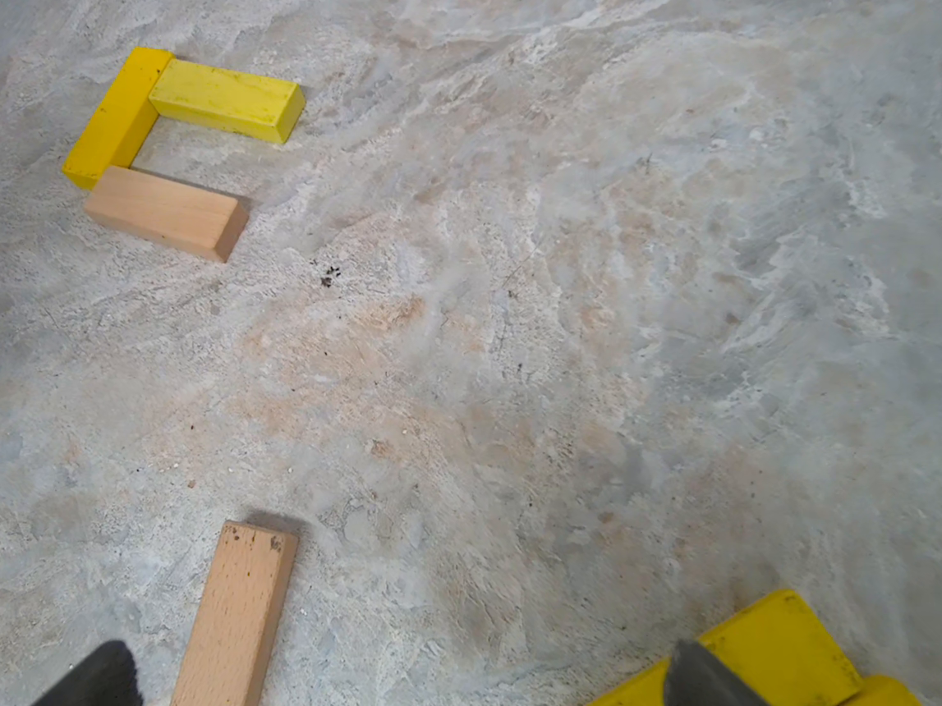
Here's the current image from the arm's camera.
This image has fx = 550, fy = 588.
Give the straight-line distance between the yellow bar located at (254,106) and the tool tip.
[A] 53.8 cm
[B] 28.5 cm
B
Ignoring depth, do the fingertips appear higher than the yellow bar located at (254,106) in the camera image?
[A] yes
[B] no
B
